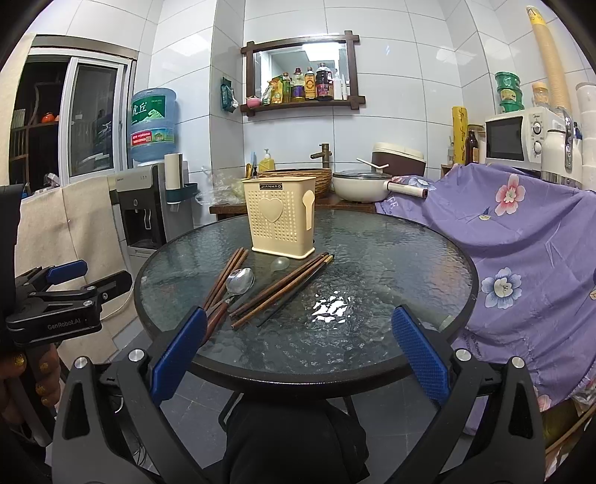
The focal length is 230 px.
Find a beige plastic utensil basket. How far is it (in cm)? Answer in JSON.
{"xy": [280, 204], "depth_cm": 43.4}
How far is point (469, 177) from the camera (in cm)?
82.1
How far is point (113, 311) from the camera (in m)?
0.917
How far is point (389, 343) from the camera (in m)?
0.227
